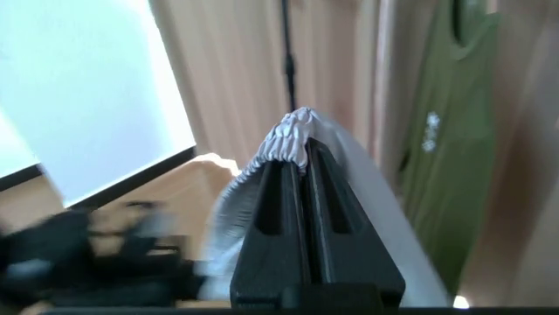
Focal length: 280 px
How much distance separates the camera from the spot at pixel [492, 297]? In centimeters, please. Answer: approx. 83.1 centimeters
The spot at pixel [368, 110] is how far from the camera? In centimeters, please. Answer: approx. 73.7 centimeters
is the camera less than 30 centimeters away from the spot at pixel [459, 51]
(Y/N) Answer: N
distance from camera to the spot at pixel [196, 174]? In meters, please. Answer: approx. 1.783 meters
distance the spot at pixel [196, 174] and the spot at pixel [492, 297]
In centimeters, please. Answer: approx. 151.7 centimeters
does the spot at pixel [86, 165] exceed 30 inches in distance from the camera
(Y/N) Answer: Y
